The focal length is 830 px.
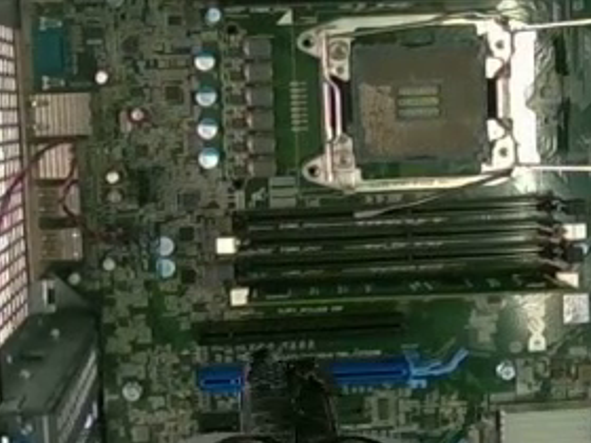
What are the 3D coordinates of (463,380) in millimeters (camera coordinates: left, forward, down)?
(-73, 379, 69)

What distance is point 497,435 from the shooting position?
38.4 centimetres

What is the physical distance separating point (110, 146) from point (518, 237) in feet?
0.592

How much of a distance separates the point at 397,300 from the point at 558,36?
5.28 inches

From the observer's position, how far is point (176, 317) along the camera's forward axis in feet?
1.196

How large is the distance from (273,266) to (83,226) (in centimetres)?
8.2

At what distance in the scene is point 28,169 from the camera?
0.320 metres

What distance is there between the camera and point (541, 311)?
1.243 ft

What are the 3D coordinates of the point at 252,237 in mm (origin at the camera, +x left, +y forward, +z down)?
(19, 357, 6)

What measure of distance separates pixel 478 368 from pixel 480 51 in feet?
0.456

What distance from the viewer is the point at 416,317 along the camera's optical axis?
37.4cm

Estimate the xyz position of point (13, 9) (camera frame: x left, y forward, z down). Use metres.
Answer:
(0.105, 0.297, -0.079)

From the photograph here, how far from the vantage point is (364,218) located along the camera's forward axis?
364mm

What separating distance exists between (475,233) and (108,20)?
183 millimetres

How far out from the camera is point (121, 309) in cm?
36.2

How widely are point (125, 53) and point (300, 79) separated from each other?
0.076m

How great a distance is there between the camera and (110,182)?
0.343 m

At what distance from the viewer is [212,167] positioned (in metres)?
0.349
